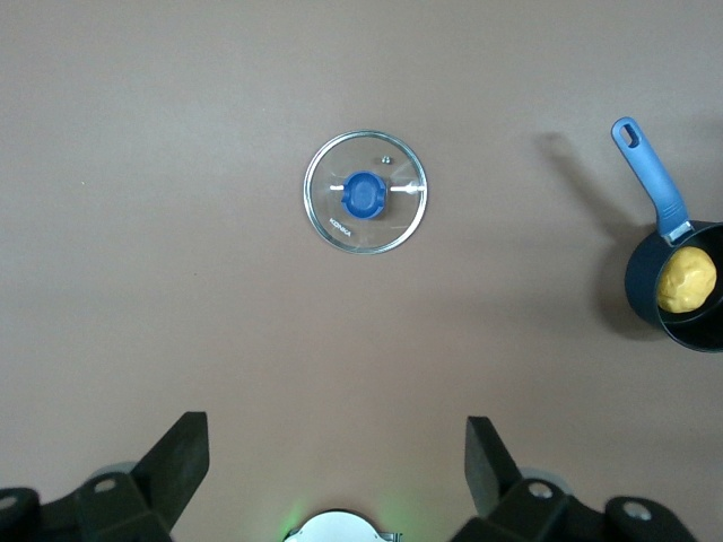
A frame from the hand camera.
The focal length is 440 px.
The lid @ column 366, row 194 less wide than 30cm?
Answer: yes
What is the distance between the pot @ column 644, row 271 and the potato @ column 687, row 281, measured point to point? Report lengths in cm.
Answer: 5.1cm
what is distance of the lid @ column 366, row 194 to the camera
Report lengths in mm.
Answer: 557mm
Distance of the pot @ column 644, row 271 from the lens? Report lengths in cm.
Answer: 57.5cm
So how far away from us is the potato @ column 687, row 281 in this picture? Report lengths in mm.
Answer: 561mm
